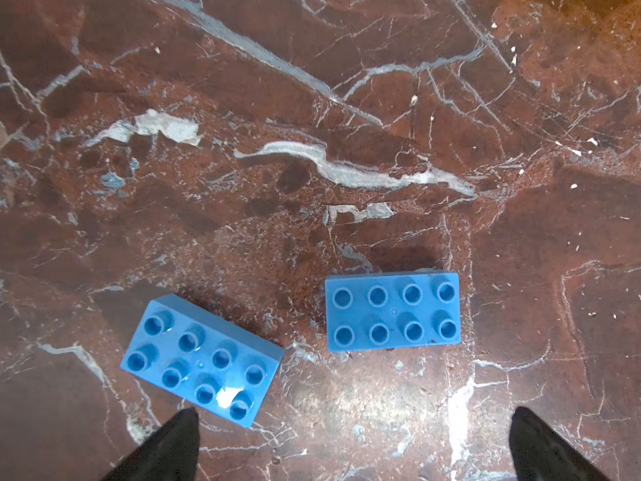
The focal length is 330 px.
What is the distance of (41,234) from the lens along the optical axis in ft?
0.58

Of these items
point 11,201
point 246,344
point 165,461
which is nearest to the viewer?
point 165,461

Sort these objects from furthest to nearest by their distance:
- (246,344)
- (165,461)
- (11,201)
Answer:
(11,201) > (246,344) > (165,461)

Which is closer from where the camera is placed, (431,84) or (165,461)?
(165,461)

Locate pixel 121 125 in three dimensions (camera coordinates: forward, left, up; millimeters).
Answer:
(175, 98, 54)

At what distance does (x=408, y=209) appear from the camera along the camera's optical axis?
170 mm

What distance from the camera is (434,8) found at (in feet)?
0.56

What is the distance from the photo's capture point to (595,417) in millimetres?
166

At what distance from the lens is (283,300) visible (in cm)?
17.2

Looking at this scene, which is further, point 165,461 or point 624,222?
point 624,222

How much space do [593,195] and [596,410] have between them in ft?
0.36

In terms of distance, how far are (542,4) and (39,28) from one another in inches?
10.19

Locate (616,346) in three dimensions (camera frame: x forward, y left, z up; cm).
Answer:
(16.5, -16.4, -5.5)

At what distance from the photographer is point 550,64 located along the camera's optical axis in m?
0.17

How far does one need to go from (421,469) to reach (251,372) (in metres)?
0.10

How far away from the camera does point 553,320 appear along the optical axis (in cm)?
16.7

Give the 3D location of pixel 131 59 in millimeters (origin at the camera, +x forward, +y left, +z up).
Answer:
(175, 93, 85)

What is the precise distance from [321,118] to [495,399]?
16.8cm

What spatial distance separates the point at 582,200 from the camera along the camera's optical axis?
0.17m

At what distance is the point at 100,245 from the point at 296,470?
0.15 metres

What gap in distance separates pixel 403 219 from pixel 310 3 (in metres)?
0.12

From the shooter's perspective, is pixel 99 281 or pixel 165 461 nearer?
pixel 165 461

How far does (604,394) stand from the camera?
0.17m
